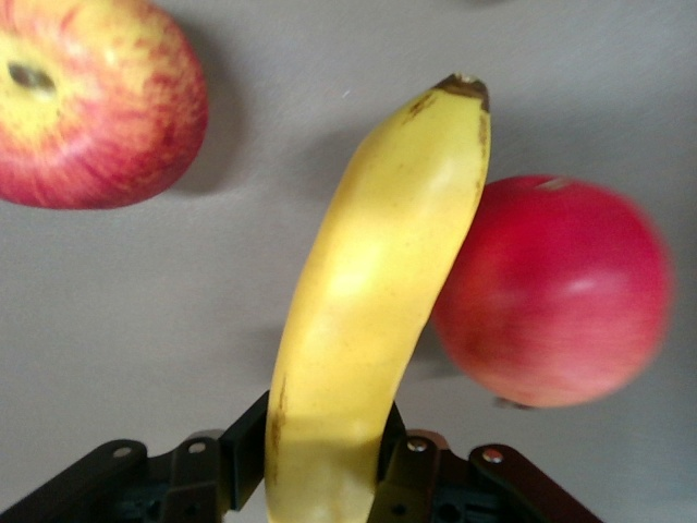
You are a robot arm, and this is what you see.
Query: What's the distance from my viewpoint to the banana at (x=370, y=294)?
Result: about 0.109 meters
Query: Quick one: depth of the spot at (x=665, y=173)?
Result: about 0.176 meters
Query: Is the spot at (x=579, y=78) or is the spot at (x=31, y=469) the farther one from the camera?
Result: the spot at (x=31, y=469)
Query: Please tell me the depth of the spot at (x=252, y=384) as seen from the camera.
Result: about 0.206 meters
Query: How far off is the spot at (x=581, y=201) from whoever took this picture?
Result: about 0.126 meters
Query: Please report the distance between the lens and the spot at (x=611, y=121).
Result: about 0.170 meters
